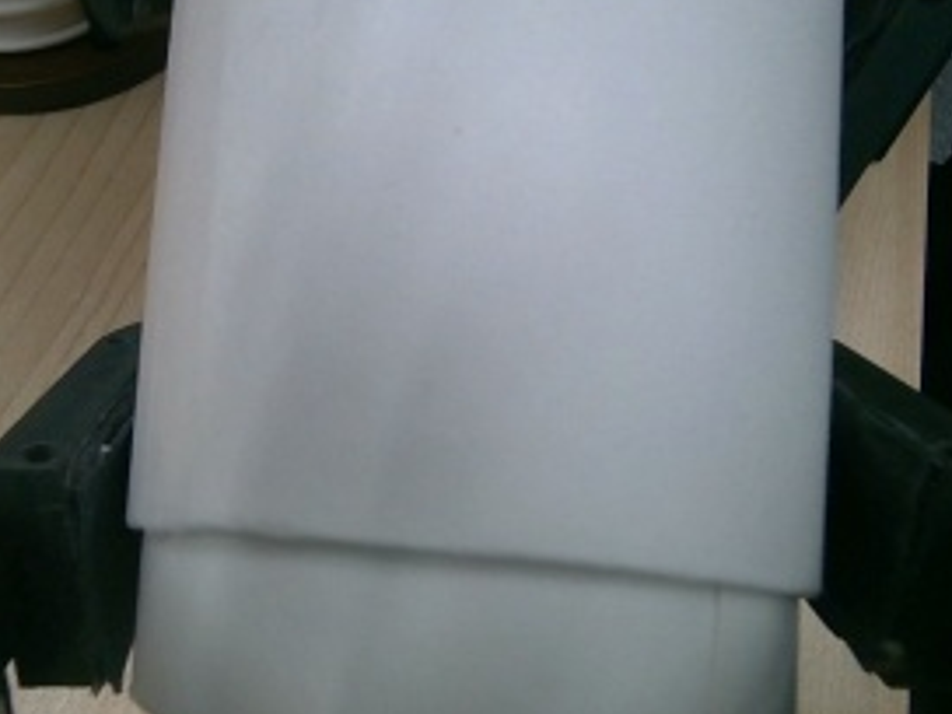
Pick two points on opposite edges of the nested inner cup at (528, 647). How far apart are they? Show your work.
Real span: about 5.7 cm
Edges: (140, 632), (794, 658)
Apparent span = sqrt((794 - 140)^2 + (658 - 632)^2) = 655 px
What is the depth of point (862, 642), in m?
0.071
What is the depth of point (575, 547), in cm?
5.8
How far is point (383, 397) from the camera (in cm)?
6.1
